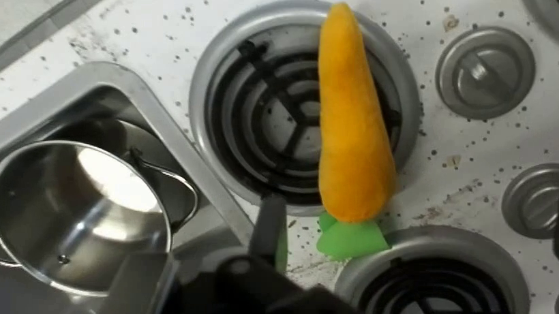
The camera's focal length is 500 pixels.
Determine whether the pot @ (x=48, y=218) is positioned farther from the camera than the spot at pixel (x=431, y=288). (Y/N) Y
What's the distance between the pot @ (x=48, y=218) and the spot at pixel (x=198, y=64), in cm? I get 21.3 cm.
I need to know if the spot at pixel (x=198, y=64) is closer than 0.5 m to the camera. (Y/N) Y
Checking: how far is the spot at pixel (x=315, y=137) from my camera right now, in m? The spot at pixel (x=315, y=137) sits about 0.302 m away.
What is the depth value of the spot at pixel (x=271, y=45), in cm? 28.2 cm.
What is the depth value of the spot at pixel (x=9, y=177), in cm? The spot at pixel (x=9, y=177) sits about 38.1 cm away.
